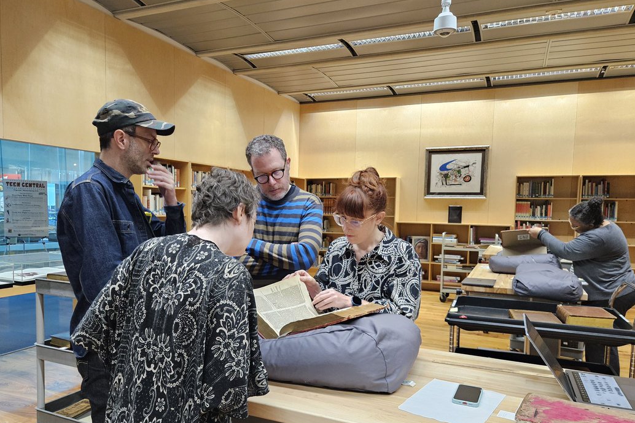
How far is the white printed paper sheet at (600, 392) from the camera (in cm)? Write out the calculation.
Edges: (576, 372), (631, 409)
Real span across the view ≈ 18.0 cm
Apparent span = √((631 - 576)² + (409 - 372)²) = 66 px
Focal length ≈ 460 px
Distance = focal length · real span / apparent span = 460 · 18.0 / 66 = 125.5 cm
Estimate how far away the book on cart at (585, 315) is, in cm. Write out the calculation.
Edges: (556, 312), (615, 318)
Real span across the view ≈ 28.6 cm
Apparent span = √((615 - 556)² + (318 - 312)²) = 59 px
Distance = focal length · real span / apparent span = 460 · 28.6 / 59 = 223.0 cm
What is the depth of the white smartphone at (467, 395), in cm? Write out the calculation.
Edges: (454, 393), (481, 397)
Real span across the view ≈ 7.3 cm
Apparent span = √((481 - 454)² + (397 - 393)²) = 27 px
Distance = focal length · real span / apparent span = 460 · 7.3 / 27 = 124.4 cm
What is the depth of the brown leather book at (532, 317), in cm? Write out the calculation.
Edges: (509, 315), (558, 318)
Real span across the view ≈ 25.2 cm
Apparent span = √((558 - 509)² + (318 - 315)²) = 49 px
Distance = focal length · real span / apparent span = 460 · 25.2 / 49 = 236.6 cm
